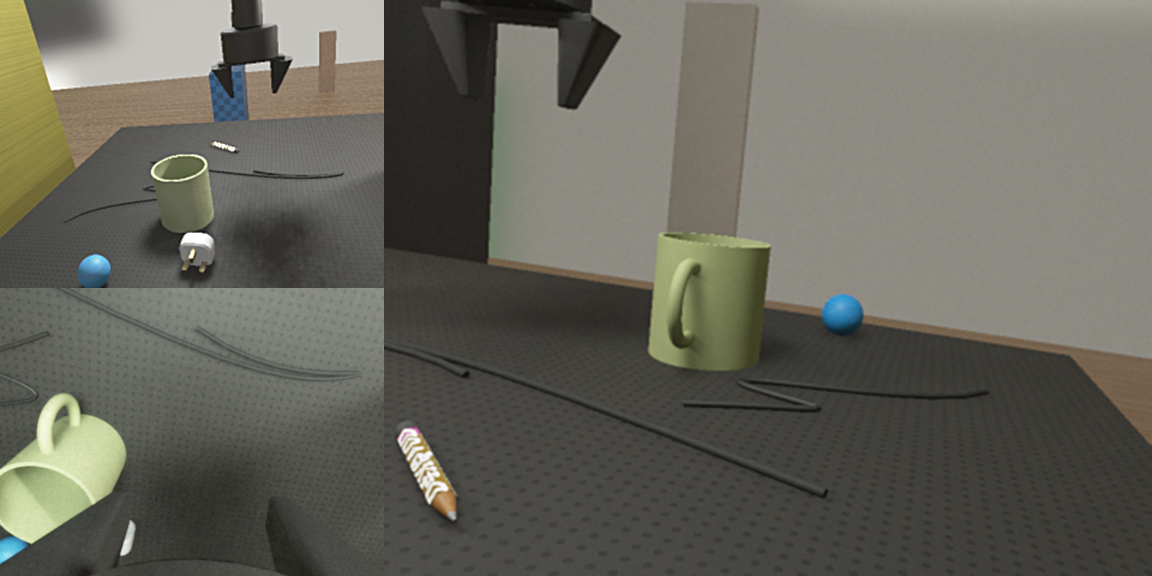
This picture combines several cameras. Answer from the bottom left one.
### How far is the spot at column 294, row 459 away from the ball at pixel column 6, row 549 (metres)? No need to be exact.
0.34 metres

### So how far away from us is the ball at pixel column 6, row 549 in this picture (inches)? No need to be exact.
13 inches

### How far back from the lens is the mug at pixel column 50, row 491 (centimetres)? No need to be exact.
29 centimetres

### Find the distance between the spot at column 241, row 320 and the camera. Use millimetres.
240 millimetres

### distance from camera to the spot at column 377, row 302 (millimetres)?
229 millimetres

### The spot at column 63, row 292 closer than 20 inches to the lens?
Yes

